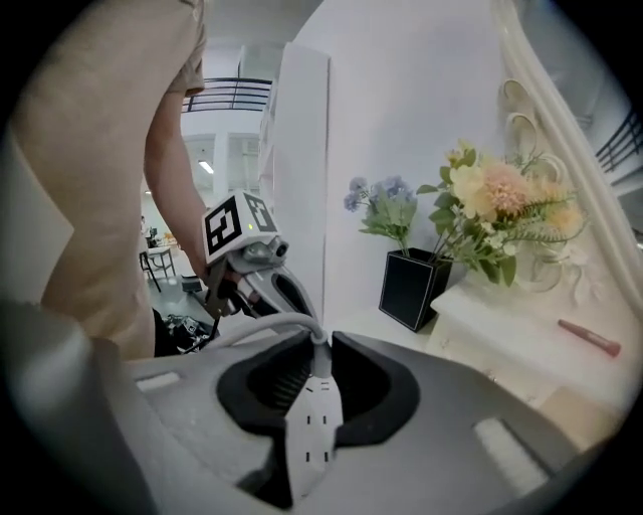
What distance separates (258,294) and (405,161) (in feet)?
1.355

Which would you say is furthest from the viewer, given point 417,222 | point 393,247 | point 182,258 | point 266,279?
point 182,258

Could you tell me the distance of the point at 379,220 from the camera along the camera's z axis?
291mm

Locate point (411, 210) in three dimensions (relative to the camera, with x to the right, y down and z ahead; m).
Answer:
(0.178, -0.093, 0.270)

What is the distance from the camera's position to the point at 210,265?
15.1 centimetres

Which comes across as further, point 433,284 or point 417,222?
point 417,222

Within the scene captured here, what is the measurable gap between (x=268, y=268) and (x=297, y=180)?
0.582 meters

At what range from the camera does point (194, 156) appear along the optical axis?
7.767ft

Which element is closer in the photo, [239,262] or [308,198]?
[239,262]

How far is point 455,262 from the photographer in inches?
6.61

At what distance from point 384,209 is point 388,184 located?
0.186 ft

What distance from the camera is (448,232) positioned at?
0.171 m

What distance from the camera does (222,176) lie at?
208.8 cm

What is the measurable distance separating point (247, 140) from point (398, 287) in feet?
11.500

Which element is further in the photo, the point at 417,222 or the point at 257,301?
the point at 417,222

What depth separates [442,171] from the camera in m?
0.166

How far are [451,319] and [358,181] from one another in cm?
32.0

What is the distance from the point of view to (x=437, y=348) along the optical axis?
0.497 feet

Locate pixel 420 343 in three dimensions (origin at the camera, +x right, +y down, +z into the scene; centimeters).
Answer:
(15.4, 13.5, 19.4)

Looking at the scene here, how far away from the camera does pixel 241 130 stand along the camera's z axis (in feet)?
6.574

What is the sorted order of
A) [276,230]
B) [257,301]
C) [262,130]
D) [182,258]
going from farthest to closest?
1. [182,258]
2. [262,130]
3. [276,230]
4. [257,301]

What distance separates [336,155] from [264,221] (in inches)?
23.25

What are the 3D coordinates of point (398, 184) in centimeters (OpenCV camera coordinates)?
(15.5, -14.8, 27.2)
